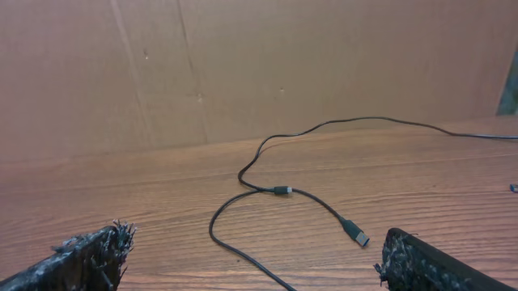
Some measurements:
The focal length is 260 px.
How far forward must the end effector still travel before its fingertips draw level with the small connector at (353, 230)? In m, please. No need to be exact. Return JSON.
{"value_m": 0.18}
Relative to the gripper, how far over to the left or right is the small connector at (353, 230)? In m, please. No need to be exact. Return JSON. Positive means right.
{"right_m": 0.12}
